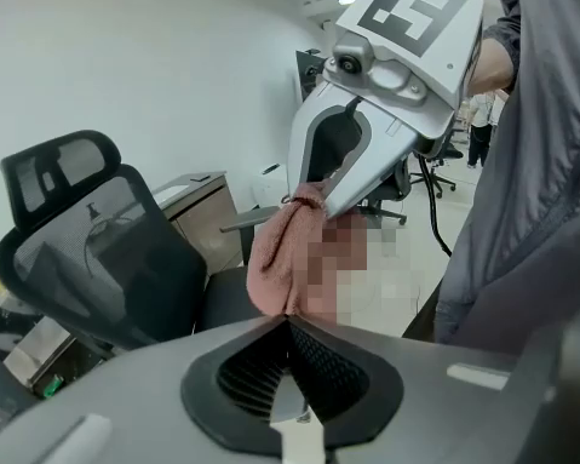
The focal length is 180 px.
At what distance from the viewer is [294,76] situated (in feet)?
6.567

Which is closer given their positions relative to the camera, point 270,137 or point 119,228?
point 119,228

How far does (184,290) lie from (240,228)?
0.963ft

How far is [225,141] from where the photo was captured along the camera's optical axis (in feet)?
4.717

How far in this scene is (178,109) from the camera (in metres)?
1.033

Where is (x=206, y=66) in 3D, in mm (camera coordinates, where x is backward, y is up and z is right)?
(-1079, 1331, -666)

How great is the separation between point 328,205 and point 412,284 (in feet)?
4.089

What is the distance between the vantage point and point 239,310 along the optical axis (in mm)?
602

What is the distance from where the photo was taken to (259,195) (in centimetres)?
177.8

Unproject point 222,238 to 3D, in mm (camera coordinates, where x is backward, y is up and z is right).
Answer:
(-1079, -38, -414)

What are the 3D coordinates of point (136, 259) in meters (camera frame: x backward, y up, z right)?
(-0.414, -0.079, -0.422)

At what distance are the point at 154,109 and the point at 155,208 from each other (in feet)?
2.970

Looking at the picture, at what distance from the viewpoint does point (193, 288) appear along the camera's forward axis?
0.604m

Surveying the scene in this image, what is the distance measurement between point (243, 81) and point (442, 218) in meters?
2.325

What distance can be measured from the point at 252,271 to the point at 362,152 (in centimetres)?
12.2

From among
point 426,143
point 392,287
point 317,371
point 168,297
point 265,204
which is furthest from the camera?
point 265,204

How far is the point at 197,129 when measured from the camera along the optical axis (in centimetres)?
120.1

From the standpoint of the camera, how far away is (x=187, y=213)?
33.36 inches

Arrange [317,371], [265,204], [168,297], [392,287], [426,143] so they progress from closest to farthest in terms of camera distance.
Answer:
[317,371] → [426,143] → [168,297] → [392,287] → [265,204]

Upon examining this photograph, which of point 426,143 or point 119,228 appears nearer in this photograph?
point 426,143

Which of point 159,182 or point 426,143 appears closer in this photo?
point 426,143

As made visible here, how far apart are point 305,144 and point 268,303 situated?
13.2cm

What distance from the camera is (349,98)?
118 millimetres
